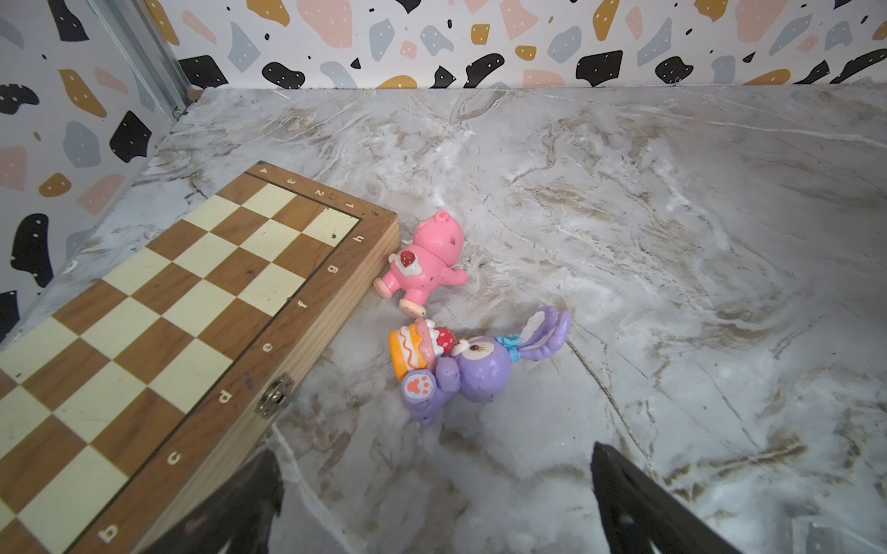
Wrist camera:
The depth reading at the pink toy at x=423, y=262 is 7.3 inches.
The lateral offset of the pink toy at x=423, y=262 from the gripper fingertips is 0.3 inches to the left.
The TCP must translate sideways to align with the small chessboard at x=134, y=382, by 5.4 inches to the left.
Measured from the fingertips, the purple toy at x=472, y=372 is 2.1 inches away.
